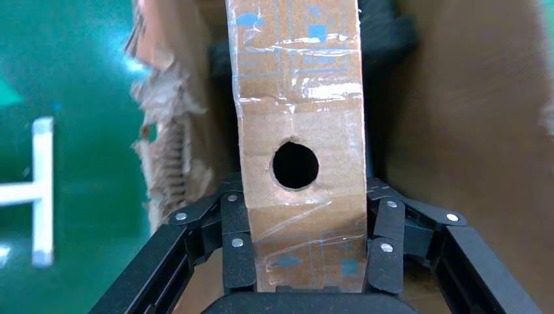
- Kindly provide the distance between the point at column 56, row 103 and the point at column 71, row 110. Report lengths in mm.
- 24 mm
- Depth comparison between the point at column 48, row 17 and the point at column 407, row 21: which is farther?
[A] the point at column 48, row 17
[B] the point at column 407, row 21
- A
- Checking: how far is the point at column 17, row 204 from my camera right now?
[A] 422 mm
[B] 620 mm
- A
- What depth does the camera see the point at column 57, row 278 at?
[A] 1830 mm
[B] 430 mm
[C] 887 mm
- B
